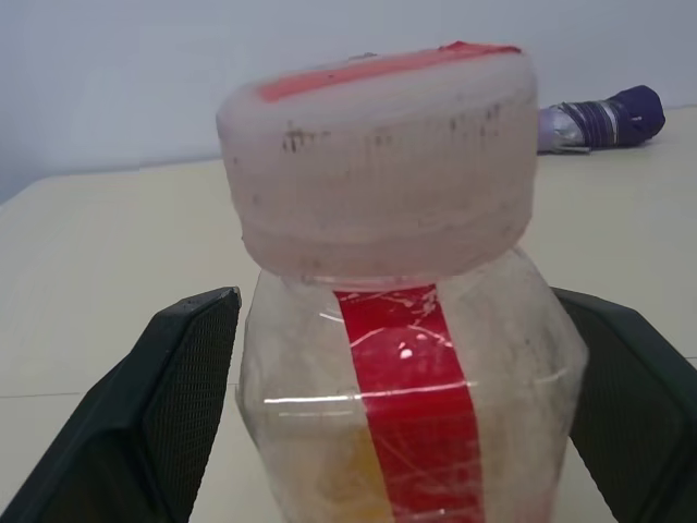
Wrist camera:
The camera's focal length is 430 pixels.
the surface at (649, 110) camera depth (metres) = 0.386
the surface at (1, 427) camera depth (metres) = 0.225
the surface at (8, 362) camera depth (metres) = 0.269
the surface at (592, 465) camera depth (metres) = 0.076
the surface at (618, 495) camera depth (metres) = 0.069
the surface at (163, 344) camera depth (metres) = 0.067
